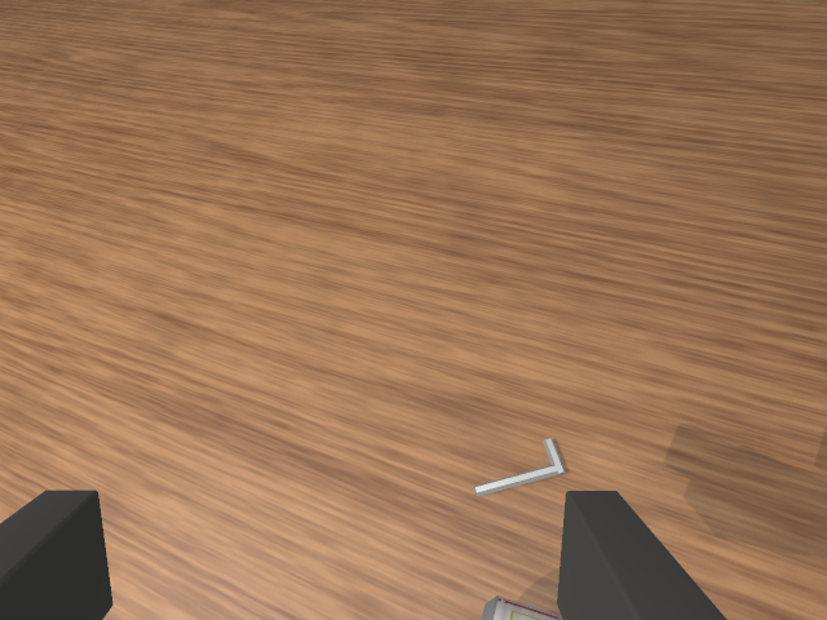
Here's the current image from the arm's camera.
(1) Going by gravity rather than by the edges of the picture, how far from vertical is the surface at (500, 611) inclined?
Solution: Approx. 32°.
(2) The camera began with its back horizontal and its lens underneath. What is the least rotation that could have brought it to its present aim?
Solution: Approx. 35°.
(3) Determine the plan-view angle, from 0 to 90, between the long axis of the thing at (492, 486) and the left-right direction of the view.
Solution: Approx. 13°.
